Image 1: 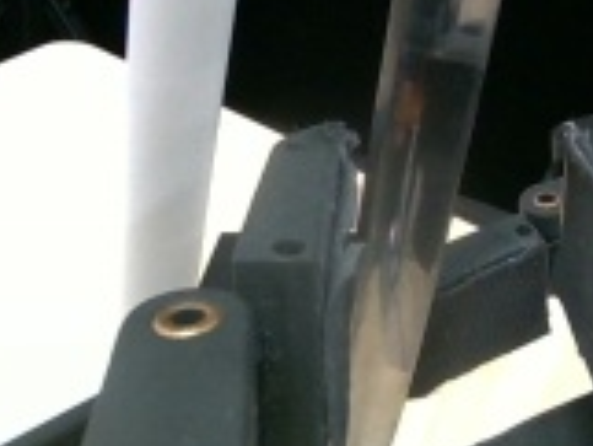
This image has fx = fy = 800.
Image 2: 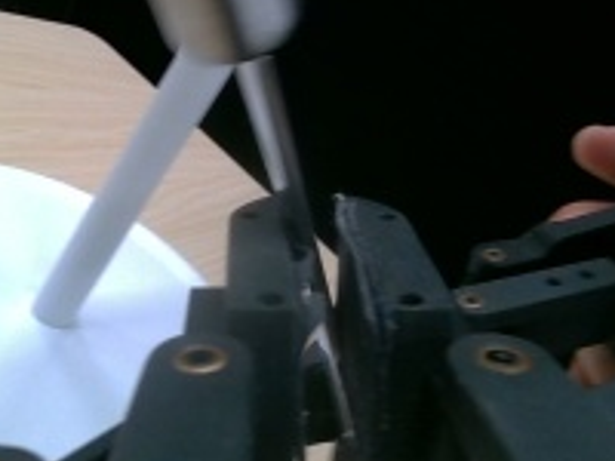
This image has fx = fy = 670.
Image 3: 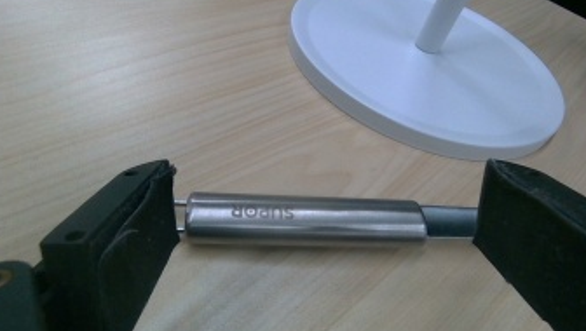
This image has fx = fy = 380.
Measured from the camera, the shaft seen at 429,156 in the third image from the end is 91mm away.
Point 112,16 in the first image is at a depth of 1430mm.
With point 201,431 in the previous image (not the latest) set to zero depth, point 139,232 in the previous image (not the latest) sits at 313mm.
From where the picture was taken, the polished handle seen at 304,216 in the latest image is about 157mm away.
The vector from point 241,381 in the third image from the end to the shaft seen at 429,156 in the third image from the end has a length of 35mm.
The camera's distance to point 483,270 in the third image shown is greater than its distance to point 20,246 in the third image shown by 35mm.
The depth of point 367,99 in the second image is 1133mm.
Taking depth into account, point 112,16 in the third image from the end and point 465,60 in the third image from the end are 1431mm apart.
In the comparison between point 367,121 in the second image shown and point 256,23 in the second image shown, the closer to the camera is point 256,23 in the second image shown.
